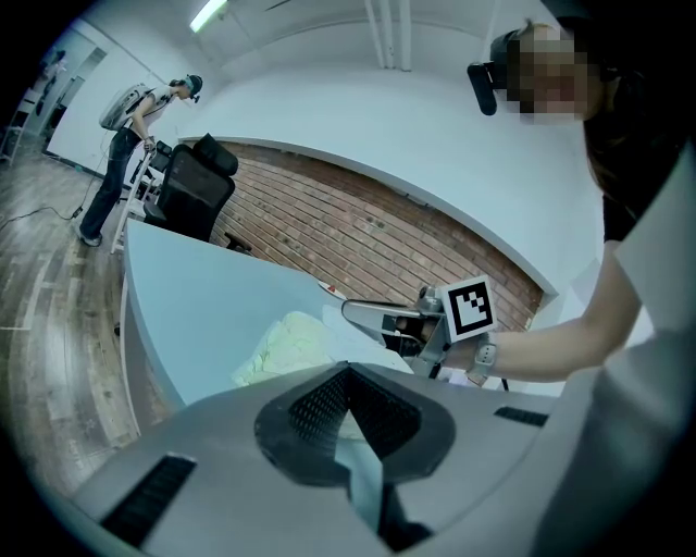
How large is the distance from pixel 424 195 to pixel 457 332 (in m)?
0.804

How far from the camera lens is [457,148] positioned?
68.6 cm

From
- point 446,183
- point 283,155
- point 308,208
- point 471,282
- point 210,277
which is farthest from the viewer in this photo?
point 283,155

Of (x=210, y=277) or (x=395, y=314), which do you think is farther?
(x=210, y=277)

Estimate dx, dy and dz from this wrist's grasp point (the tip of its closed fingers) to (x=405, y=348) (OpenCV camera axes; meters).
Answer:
(0.072, 0.042, 0.102)

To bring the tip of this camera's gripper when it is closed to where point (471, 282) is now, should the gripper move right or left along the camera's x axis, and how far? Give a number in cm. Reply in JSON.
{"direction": "right", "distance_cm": 13.3}

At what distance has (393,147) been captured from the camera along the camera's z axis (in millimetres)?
761

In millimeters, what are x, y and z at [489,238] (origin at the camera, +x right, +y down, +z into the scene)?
(724, -214, 669)

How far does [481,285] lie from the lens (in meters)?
0.158

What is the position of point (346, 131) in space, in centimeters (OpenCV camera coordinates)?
(-0.8, -95.9, 83.4)

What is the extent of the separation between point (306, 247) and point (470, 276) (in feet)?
3.065

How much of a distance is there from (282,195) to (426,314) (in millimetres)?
1194

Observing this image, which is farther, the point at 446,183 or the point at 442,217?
the point at 442,217

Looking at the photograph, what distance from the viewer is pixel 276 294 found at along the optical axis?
35.2 centimetres

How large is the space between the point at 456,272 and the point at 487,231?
265mm

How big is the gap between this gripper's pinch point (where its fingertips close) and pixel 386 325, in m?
0.098

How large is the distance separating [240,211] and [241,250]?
1.152 ft

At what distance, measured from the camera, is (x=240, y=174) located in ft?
3.806

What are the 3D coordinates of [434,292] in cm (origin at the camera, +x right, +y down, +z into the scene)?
(12.6, 1.7, 22.2)

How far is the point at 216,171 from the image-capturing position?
0.801 m

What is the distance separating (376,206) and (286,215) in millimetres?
580

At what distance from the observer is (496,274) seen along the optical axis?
0.717 m

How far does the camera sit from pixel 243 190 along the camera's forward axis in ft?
3.688

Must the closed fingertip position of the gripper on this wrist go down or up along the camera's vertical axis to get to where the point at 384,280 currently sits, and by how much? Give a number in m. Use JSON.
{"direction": "up", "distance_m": 0.056}

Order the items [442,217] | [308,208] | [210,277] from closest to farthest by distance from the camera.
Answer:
[210,277], [442,217], [308,208]

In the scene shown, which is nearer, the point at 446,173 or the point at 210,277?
the point at 210,277

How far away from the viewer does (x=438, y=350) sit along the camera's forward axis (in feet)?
0.548
